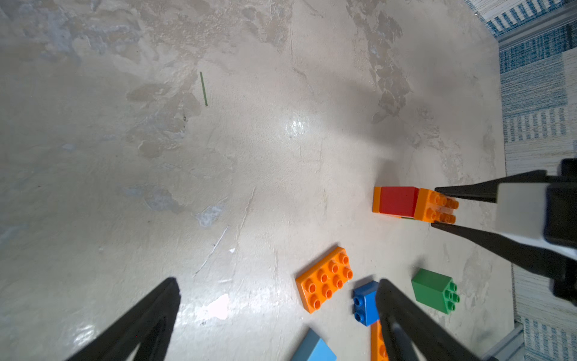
The real-world length of the orange lego brick near (327, 276) comes to approximately 2.4 inches.
For the orange lego brick near (327, 276), the width is 1.4 inches.
Comparing the orange lego brick near (327, 276) and the green brick near (433, 286), the more distant object is the green brick.
